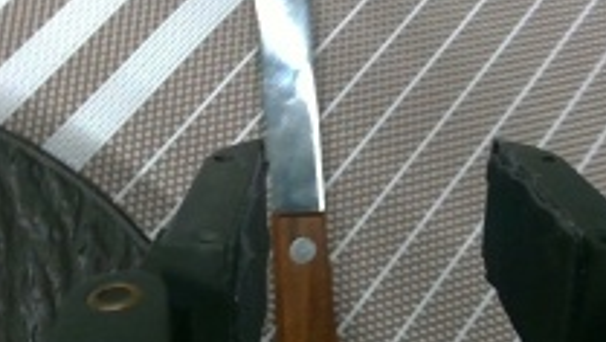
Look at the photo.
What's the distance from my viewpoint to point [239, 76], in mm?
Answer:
Approximately 168 mm.
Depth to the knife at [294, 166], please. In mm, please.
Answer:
159 mm or so.
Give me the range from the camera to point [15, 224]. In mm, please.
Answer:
Approximately 138 mm.
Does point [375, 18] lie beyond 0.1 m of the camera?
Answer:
Yes.
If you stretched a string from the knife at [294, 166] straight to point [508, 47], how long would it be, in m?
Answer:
Best guess: 0.072 m.
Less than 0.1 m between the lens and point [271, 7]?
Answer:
No.
